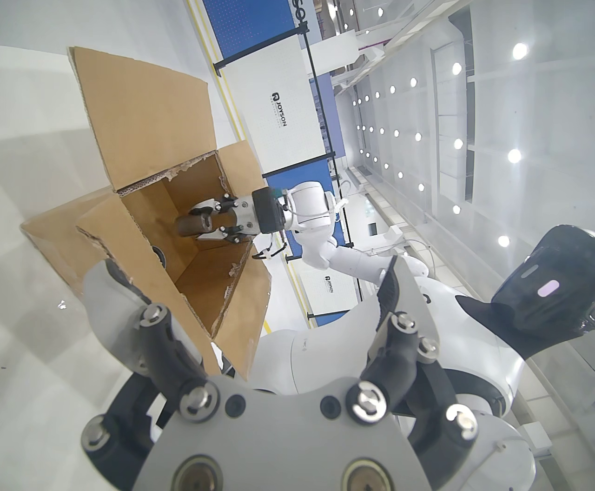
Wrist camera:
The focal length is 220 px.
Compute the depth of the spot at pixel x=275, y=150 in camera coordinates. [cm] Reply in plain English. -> Measured from the camera, the spot at pixel x=275, y=150 is 303 centimetres away.
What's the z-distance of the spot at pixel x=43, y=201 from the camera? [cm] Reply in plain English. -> The estimated depth of the spot at pixel x=43, y=201 from the camera is 27 centimetres.
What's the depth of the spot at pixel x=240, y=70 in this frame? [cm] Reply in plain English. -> From where the picture was taken, the spot at pixel x=240, y=70 is about 257 centimetres away.
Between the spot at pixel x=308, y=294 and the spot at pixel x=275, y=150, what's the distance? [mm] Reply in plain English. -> The 3D distance between the spot at pixel x=308, y=294 and the spot at pixel x=275, y=150 comes to 2418 millimetres.
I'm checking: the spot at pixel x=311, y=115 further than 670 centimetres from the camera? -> no
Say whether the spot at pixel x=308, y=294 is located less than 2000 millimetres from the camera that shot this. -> no
